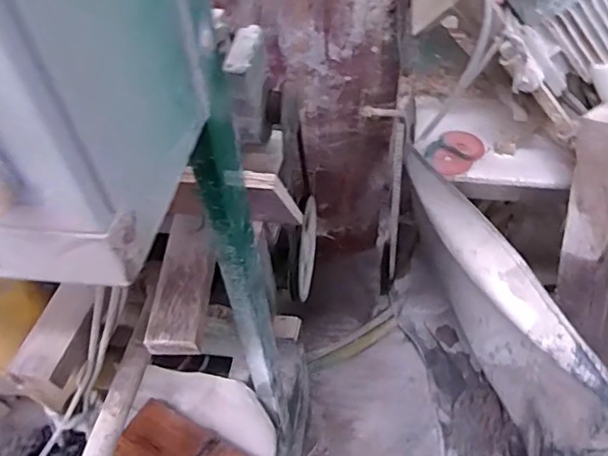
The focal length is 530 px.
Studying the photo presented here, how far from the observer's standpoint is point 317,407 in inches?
54.77

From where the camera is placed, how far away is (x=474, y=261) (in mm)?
905

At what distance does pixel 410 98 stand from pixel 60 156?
2.918 feet

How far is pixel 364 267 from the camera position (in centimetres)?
165.7

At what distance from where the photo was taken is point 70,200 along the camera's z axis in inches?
11.03

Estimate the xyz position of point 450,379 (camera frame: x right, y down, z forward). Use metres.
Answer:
(0.393, 0.404, 1.370)

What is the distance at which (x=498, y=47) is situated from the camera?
81.3cm

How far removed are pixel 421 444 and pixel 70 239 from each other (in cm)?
122.5

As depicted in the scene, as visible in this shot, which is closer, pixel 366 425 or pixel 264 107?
pixel 264 107

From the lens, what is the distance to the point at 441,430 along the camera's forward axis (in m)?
1.317

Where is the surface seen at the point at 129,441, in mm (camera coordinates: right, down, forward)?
(-291, 360, 922)

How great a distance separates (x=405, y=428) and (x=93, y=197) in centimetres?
124.5

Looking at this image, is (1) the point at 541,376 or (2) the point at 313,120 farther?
(2) the point at 313,120

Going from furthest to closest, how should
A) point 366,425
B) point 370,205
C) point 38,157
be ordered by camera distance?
point 370,205, point 366,425, point 38,157

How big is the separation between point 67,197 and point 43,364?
19.83 inches

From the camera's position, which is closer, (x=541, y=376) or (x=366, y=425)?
(x=541, y=376)

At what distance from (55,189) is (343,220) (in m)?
1.288

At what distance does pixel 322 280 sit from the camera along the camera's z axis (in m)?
1.631

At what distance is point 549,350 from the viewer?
0.782 metres

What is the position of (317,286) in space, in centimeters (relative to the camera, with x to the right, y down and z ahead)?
(4.6, 18.0, 162.4)

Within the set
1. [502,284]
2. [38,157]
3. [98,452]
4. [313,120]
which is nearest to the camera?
[38,157]

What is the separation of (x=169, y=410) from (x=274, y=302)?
0.864 feet

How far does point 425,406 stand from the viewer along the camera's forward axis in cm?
136.3
